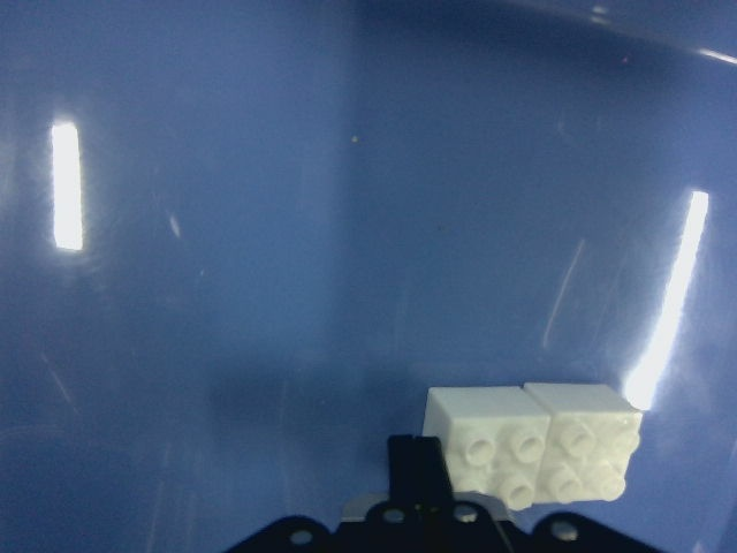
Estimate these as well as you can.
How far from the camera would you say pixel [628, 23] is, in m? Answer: 0.148 m.
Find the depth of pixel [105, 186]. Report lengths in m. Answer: 0.128 m.
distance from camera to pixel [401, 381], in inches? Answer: 6.4 in.
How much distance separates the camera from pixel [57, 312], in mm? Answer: 133 mm.
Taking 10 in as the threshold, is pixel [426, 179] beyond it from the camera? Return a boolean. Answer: False
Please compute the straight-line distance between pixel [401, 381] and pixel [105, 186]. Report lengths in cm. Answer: 9.7 cm.
